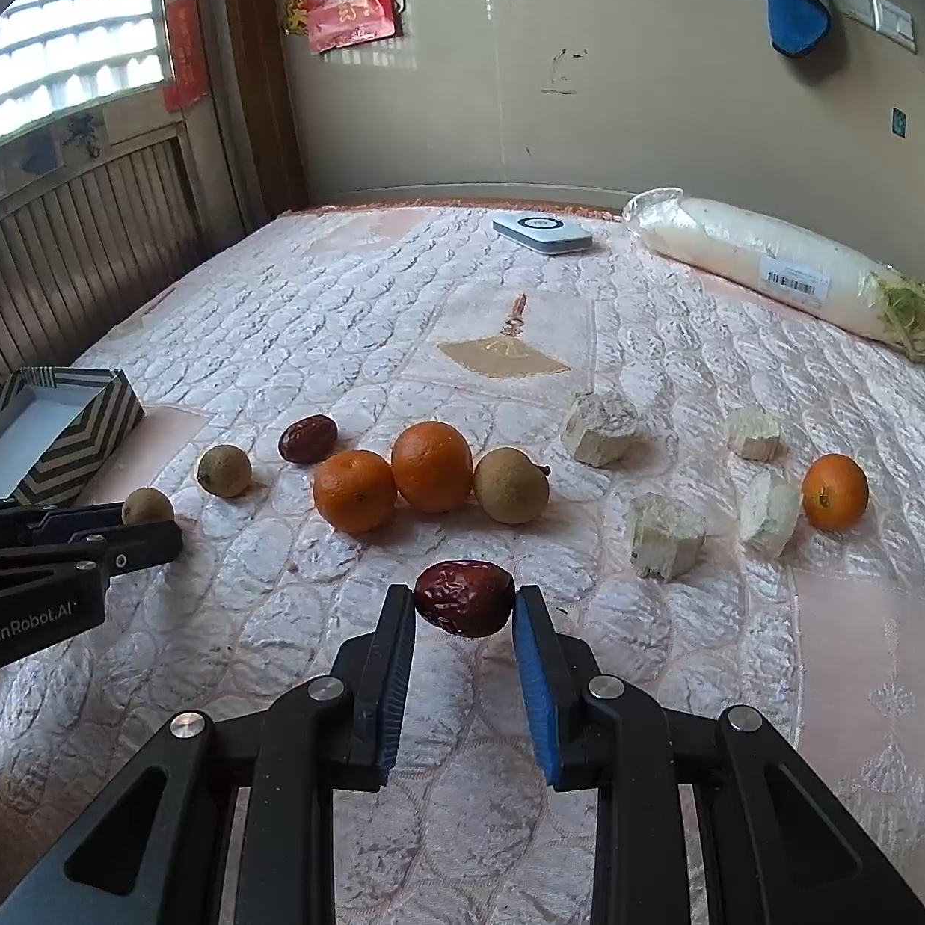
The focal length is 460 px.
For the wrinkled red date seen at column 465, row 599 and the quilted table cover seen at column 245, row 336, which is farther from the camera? the quilted table cover
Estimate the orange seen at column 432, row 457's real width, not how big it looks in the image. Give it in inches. Probably around 1.1 inches.
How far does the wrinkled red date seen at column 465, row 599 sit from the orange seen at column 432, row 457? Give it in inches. Looks like 2.4 inches.
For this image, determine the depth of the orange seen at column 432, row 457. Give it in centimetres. Depth: 16.2 centimetres.
